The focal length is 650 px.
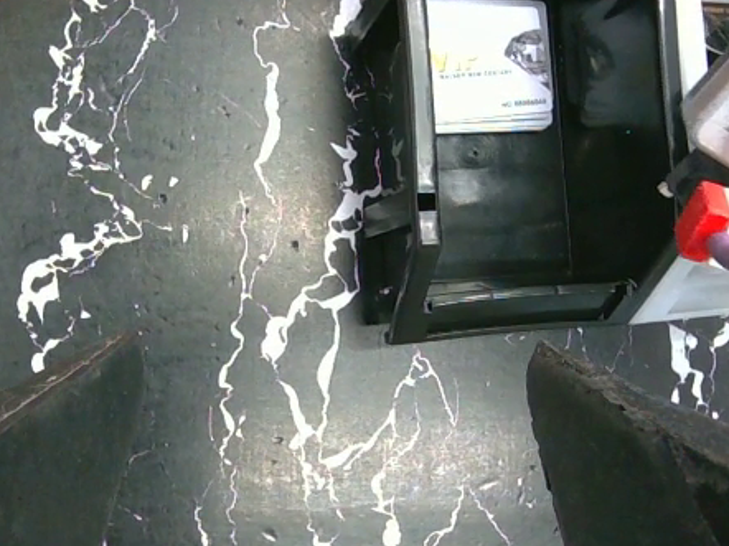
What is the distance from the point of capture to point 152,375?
0.941 ft

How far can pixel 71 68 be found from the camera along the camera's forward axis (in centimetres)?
28.2

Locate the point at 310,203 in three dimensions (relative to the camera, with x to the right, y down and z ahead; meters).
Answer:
(-0.026, -0.033, 0.307)

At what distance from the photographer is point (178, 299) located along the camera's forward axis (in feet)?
0.953

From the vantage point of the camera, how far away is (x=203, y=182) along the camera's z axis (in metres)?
0.295

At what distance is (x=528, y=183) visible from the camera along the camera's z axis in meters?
0.332

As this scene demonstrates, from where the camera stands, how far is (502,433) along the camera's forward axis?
1.072ft

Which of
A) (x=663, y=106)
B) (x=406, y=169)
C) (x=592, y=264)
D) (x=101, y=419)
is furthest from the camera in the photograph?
(x=592, y=264)

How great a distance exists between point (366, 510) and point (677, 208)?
192 millimetres

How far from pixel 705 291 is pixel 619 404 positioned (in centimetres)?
23.3

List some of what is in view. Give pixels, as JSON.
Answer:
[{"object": "black tray", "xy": [386, 152]}]

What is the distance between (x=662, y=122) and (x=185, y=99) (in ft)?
0.680

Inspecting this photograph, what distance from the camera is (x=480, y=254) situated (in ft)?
1.065

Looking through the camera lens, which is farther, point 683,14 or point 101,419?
point 683,14

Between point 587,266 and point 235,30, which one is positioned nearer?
point 235,30

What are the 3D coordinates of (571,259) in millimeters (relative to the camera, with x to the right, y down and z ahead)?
(105, -7, 333)

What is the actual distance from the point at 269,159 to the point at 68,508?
8.52 inches

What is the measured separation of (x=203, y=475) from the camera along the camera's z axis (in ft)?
0.954
